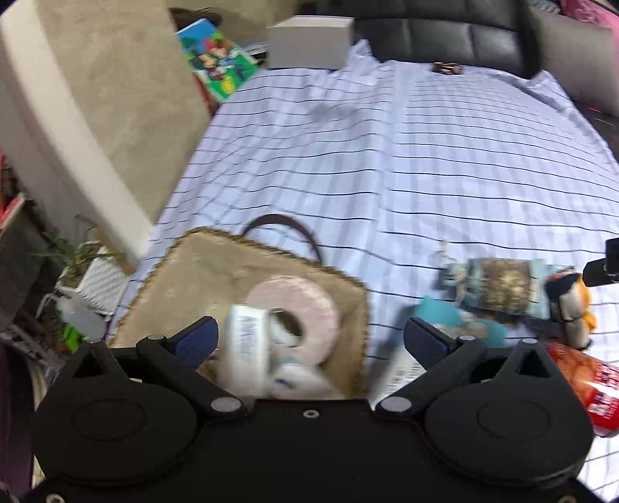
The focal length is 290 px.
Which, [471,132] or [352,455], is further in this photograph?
[471,132]

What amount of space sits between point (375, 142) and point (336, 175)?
0.079 m

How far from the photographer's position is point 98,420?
0.042 metres

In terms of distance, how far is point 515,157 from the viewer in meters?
0.383

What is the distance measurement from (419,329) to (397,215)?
271mm

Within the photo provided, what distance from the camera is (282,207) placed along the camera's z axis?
0.371 m

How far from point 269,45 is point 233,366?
0.699 meters

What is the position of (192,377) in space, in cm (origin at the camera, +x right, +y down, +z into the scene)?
(-3.2, 3.4, 6.8)

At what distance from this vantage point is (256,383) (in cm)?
18.4

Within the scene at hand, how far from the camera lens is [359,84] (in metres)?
0.547

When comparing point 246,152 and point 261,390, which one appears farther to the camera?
point 246,152

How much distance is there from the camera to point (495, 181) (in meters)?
0.362

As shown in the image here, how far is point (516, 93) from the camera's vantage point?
0.563 meters

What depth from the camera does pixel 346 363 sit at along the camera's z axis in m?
0.211

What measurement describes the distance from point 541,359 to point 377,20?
1.187 metres

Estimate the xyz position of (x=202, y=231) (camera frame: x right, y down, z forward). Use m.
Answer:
(-0.099, -0.019, 0.250)

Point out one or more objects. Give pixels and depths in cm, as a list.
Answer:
- tan fabric basket (201, 279): 27.6 cm
- white box (310, 41): 55.0 cm
- cartoon book (217, 62): 64.3 cm
- white tissue pack (248, 348): 19.8 cm
- plant pot (101, 279): 47.9 cm
- pink roll (306, 306): 23.9 cm

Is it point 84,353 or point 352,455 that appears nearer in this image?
point 352,455
